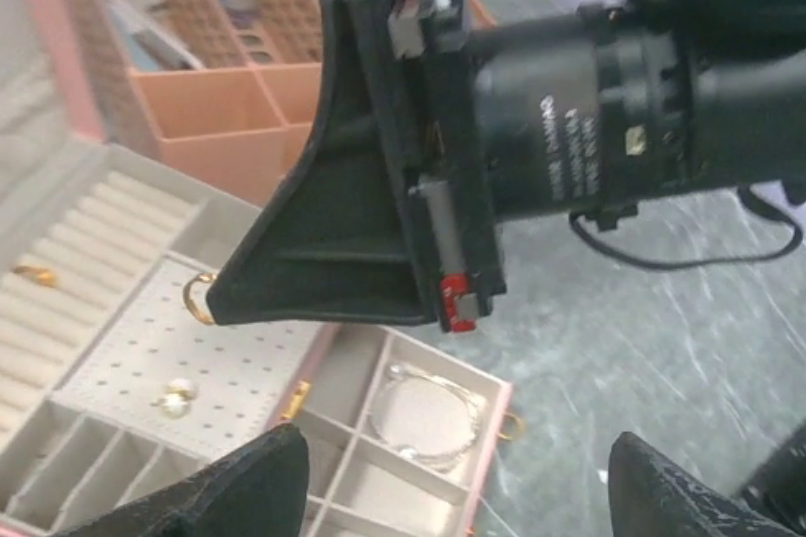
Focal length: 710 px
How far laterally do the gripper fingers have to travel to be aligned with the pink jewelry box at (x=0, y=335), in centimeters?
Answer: 24.3 cm to the left.
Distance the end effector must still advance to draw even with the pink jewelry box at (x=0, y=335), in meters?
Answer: 0.153 m.
